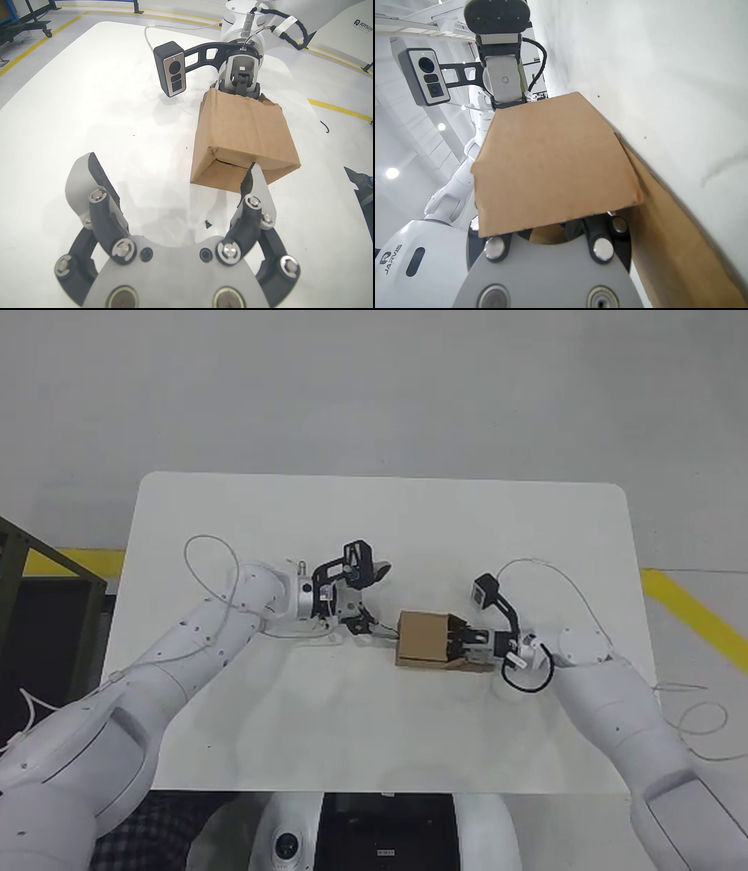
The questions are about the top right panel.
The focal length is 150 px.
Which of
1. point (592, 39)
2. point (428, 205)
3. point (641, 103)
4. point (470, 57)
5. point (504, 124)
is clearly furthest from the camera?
point (470, 57)

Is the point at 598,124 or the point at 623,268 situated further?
the point at 598,124

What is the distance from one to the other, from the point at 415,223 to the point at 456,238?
6.18 inches

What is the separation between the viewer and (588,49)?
3.09 inches

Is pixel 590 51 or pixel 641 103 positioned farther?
pixel 590 51

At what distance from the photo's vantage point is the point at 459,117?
5118 millimetres

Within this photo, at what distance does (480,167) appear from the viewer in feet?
0.212

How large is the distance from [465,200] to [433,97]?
53.2 cm

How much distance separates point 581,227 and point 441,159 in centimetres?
570.2

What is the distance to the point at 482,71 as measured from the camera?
0.215 metres

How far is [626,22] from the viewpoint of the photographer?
4.1cm

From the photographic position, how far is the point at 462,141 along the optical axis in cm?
501.0

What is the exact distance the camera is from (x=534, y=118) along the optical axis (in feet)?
0.299

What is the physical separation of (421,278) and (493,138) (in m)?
0.483

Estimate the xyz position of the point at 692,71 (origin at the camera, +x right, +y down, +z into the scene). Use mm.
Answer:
(27, -17, 28)

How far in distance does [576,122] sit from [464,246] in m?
0.508

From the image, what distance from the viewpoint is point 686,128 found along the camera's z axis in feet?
0.112

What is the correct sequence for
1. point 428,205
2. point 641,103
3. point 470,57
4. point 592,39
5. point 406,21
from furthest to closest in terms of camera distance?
point 470,57
point 406,21
point 428,205
point 592,39
point 641,103

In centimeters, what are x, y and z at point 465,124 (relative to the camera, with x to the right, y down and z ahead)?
(-382.1, -114.3, 534.7)

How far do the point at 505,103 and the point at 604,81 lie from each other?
0.495 feet

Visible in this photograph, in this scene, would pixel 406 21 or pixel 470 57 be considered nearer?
pixel 406 21

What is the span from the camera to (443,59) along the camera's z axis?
4656mm

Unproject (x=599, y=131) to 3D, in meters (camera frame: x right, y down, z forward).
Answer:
(0.019, -0.011, 0.073)
